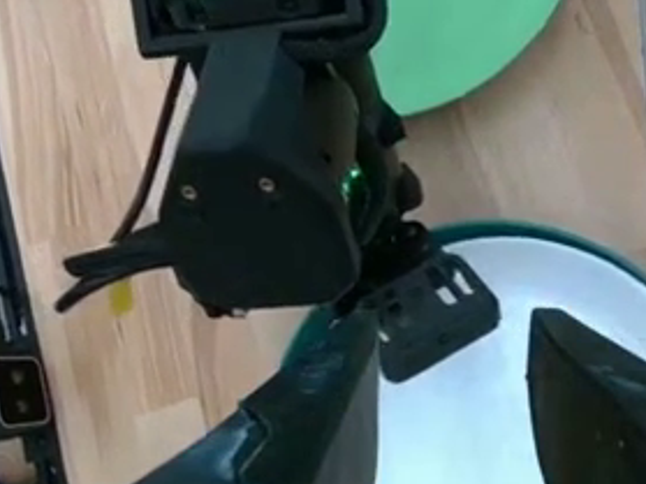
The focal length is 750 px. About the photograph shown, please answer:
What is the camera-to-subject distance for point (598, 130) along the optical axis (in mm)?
437

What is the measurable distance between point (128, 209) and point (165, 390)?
121mm

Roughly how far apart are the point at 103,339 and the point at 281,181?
315 mm

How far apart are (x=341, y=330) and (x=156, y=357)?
416 mm

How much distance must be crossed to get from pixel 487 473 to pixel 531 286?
107 mm

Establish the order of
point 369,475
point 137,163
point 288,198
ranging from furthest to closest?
point 137,163
point 288,198
point 369,475

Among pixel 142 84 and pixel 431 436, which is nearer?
pixel 431 436

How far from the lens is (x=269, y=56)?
241 millimetres

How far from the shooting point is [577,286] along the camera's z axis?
407 millimetres

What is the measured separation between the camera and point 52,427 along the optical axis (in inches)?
19.59

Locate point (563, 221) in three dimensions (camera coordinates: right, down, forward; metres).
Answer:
(0.143, -0.013, 0.435)

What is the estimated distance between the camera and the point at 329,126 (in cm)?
25.0

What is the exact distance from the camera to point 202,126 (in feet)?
0.73

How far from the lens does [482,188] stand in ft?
1.48

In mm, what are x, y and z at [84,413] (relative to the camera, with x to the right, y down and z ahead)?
(-150, 108, 497)

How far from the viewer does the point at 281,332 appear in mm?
471

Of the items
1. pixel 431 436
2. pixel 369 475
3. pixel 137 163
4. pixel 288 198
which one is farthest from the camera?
pixel 137 163

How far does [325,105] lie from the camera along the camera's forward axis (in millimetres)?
252

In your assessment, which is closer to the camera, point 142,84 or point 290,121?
point 290,121

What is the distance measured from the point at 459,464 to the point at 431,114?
21.0cm

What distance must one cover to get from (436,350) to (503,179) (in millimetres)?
168

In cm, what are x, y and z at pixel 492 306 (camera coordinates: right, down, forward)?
(7.3, 2.8, 31.9)
